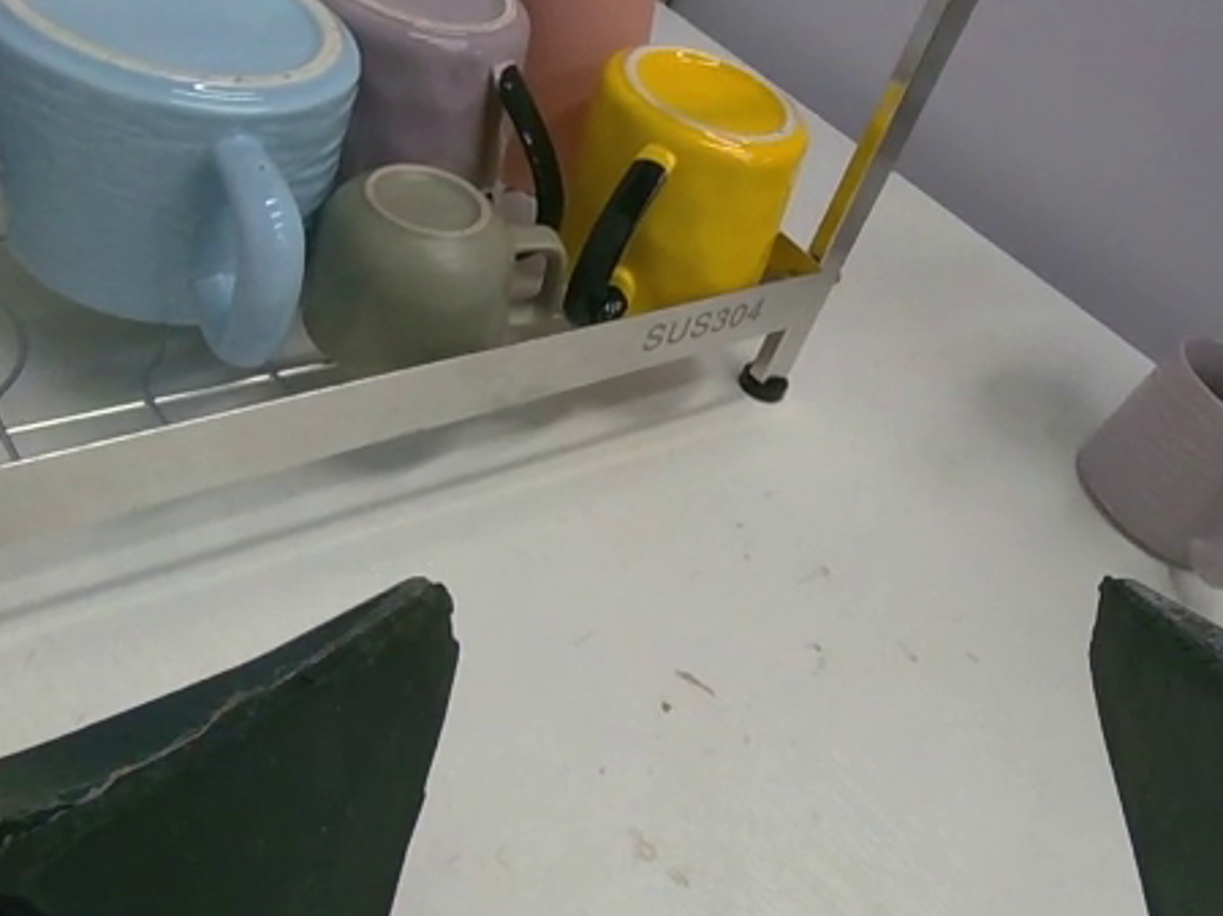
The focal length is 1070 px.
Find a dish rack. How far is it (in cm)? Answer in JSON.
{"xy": [52, 414], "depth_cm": 34.0}
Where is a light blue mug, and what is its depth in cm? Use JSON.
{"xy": [167, 88], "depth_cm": 28.0}
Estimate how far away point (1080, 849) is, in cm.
38.4
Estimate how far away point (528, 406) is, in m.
0.439
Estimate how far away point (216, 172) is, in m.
0.296
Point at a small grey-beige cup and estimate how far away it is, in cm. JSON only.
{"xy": [414, 256], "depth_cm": 32.8}
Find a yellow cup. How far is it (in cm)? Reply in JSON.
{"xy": [694, 150], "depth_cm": 37.6}
